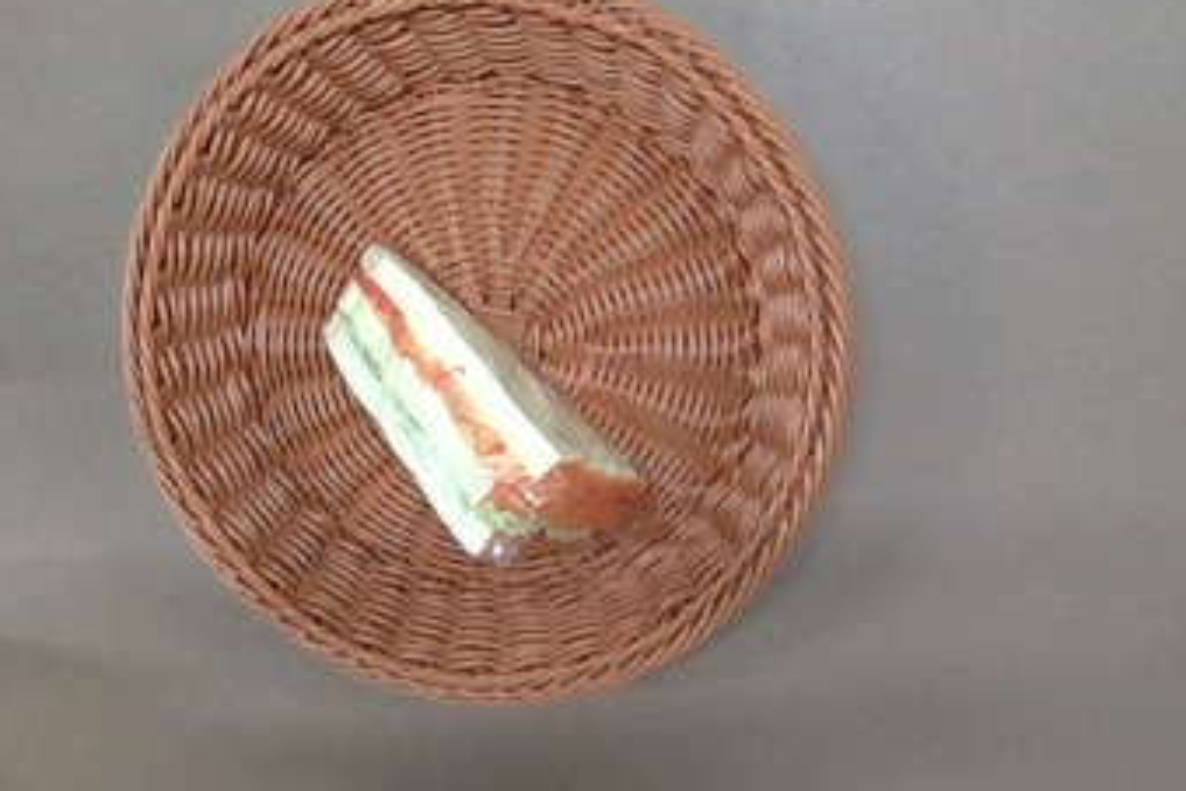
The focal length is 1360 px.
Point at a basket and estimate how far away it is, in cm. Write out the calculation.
Position in the image: (502, 120)
Edges: (127, 332), (848, 332)
Span in pixels = 848 - 127 = 721 px
True span ≈ 28.8 cm
Depth = focal length × true span / span in pixels = 1360 × 28.8 / 721 = 54.3 cm
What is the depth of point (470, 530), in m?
0.488
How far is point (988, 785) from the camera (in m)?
0.631
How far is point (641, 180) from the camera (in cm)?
56.1
